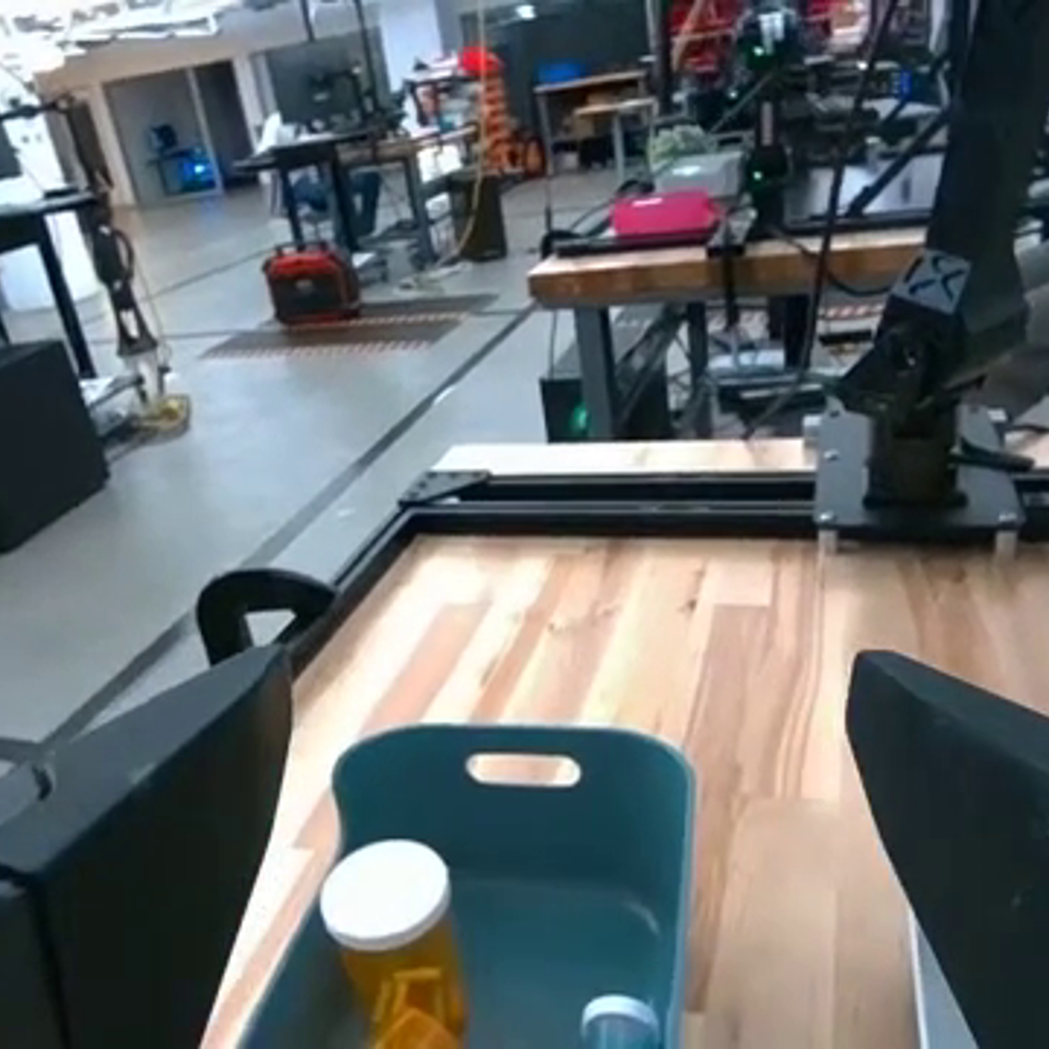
Let's figure out how wide the white cap seen at column 386, row 898 is.
Answer:
4.4 cm, roughly.
How far back from the lens is the teal bin?
Answer:
The teal bin sits about 39.8 cm away.
What is the Euclidean distance between the white cap seen at column 386, row 898 and the teal bin seen at column 566, row 858?
Answer:
Best guess: 10.5 cm.
